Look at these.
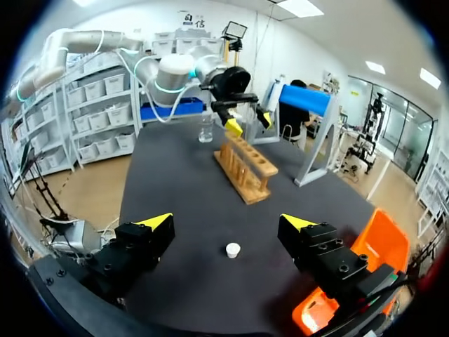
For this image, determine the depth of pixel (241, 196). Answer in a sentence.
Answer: As far as I can tell, pixel (241, 196) is 0.355 m from the camera.
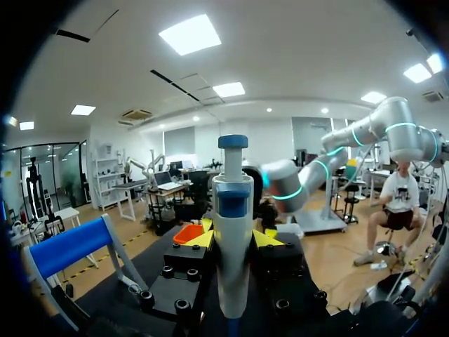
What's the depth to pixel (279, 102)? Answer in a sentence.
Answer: In camera coordinates, pixel (279, 102) has a depth of 3.397 m.
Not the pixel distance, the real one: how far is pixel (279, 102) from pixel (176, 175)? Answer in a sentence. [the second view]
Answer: Taking depth into account, pixel (279, 102) and pixel (176, 175) are 4.243 m apart.
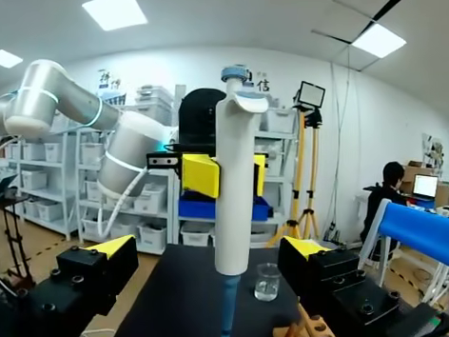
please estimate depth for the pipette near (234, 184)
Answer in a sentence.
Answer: The depth at the pipette near (234, 184) is 0.128 m.
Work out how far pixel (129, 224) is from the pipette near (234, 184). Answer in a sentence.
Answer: A string stretched from pixel (129, 224) to the pipette near (234, 184) would measure 2.162 m.
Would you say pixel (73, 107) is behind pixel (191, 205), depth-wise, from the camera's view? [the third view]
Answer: No.
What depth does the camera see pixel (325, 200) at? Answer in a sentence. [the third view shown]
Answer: Pixel (325, 200) lies at roughly 2.420 m from the camera.
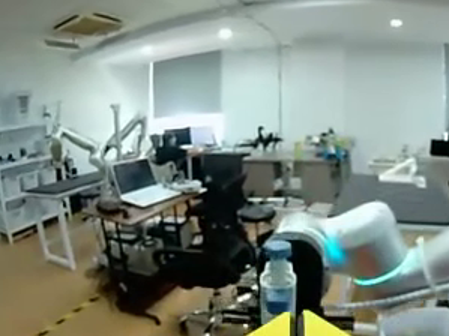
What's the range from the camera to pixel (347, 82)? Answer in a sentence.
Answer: In this image, the depth of pixel (347, 82) is roughly 4.516 m.
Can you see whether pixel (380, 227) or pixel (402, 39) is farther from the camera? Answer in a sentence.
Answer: Of pixel (380, 227) and pixel (402, 39), the one with the larger depth is pixel (402, 39).
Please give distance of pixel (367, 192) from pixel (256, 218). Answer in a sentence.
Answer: Taking depth into account, pixel (367, 192) and pixel (256, 218) are 0.872 m apart.
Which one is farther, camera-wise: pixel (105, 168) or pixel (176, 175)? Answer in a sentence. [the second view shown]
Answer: Depth comparison of pixel (105, 168) and pixel (176, 175): the farther is pixel (176, 175).
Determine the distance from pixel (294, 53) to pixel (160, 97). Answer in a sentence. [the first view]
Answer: The direct distance between pixel (294, 53) and pixel (160, 97) works out to 3.531 m.
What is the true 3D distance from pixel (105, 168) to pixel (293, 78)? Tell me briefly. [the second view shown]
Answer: Straight-line distance, pixel (105, 168) to pixel (293, 78): 5.415 m.
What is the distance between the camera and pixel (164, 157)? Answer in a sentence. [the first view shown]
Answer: The depth of pixel (164, 157) is 0.488 m.
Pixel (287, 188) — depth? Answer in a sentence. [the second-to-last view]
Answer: Pixel (287, 188) sits 2.315 m from the camera.
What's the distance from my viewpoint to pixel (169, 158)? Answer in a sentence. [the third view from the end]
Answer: Pixel (169, 158) is at a depth of 5.936 m.
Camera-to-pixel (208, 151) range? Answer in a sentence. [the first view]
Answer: The distance from the camera to pixel (208, 151) is 0.540 m.
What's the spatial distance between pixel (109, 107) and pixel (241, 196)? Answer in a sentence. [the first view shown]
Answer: The segment joining pixel (109, 107) and pixel (241, 196) has a length of 2.137 m.
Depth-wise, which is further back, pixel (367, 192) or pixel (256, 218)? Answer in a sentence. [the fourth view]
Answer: Ranking pixel (367, 192) and pixel (256, 218) by depth, the farther comes out as pixel (256, 218).
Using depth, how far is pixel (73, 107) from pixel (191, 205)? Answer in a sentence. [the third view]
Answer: The actual distance between pixel (73, 107) and pixel (191, 205) is close to 1.479 m.
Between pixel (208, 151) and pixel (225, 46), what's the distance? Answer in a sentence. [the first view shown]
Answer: Measured in 3D, the distance from pixel (208, 151) to pixel (225, 46) is 1.747 m.
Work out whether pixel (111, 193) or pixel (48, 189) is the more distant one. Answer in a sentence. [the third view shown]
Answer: As for pixel (111, 193) and pixel (48, 189), the farther away is pixel (48, 189).
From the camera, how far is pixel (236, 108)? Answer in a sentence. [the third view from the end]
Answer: Pixel (236, 108) appears at a camera distance of 3.951 m.
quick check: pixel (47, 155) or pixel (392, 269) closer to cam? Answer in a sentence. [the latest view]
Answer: Of the two, pixel (47, 155) and pixel (392, 269), the one nearest the camera is pixel (392, 269).
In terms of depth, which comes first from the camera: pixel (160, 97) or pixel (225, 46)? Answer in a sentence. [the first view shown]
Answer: In the depth comparison of pixel (160, 97) and pixel (225, 46), the closer one is pixel (160, 97).
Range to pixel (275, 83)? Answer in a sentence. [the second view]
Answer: Along the camera's viewing axis, pixel (275, 83) is 2.545 m out.
